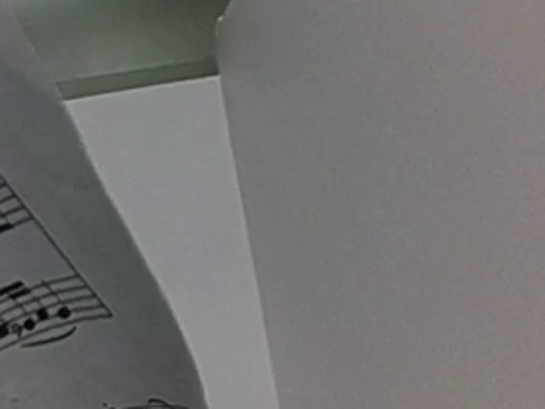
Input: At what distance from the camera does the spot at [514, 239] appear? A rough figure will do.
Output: About 26 cm
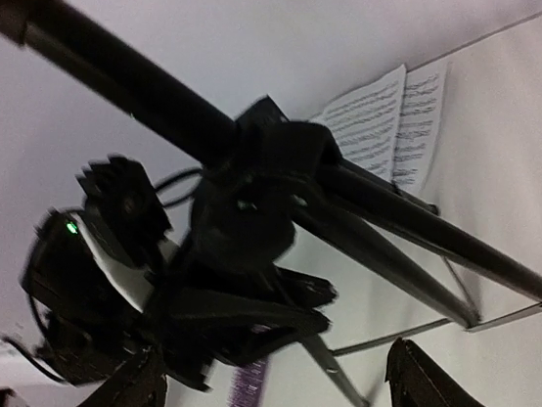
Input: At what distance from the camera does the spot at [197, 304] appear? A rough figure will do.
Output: About 17 cm
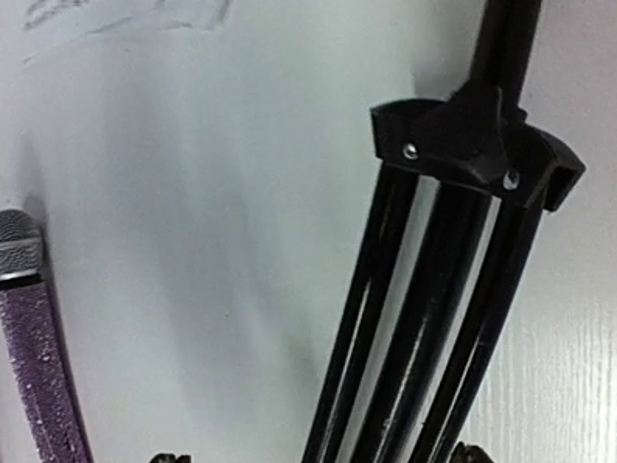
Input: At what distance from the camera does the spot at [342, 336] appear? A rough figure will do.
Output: About 18 cm
